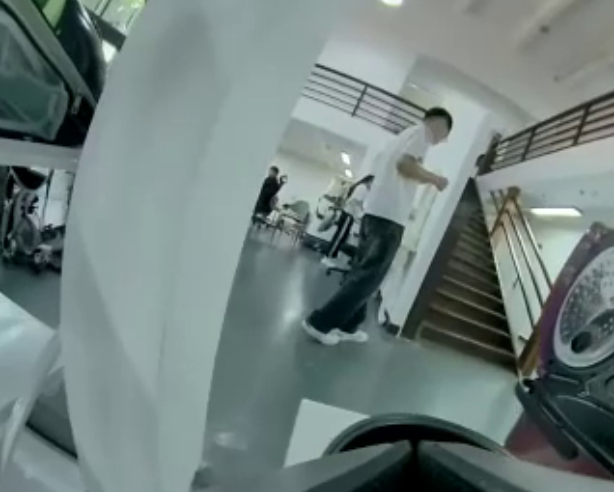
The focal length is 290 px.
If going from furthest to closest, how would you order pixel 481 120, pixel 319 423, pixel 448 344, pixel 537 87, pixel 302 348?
1. pixel 537 87
2. pixel 448 344
3. pixel 481 120
4. pixel 302 348
5. pixel 319 423

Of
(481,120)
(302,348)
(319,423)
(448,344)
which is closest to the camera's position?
(319,423)

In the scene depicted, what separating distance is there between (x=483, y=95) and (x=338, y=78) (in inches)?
116.55

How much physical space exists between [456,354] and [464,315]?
1.774 ft

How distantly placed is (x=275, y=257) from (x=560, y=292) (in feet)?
11.887

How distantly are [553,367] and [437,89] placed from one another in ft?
21.126

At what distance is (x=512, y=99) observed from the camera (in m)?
4.817

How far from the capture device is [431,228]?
2307 millimetres

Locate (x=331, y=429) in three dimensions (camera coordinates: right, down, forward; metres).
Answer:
(0.023, 0.283, 0.402)

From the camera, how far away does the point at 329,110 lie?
226.31 inches

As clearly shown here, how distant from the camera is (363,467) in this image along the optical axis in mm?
71

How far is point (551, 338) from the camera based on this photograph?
0.319 meters

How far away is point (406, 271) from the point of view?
8.041 feet

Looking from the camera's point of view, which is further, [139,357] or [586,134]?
[586,134]

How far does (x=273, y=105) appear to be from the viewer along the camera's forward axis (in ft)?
1.703

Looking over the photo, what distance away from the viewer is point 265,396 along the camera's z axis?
4.269 ft

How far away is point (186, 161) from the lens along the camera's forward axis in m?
0.396

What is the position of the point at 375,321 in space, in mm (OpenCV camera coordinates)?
(627, 708, 2641)

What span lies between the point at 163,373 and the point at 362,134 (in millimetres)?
5968

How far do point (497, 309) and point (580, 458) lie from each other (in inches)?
128.63

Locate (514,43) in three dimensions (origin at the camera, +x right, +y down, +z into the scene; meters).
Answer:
(3.625, -4.300, 4.366)

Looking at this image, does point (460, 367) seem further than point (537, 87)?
No

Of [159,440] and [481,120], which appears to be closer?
[159,440]
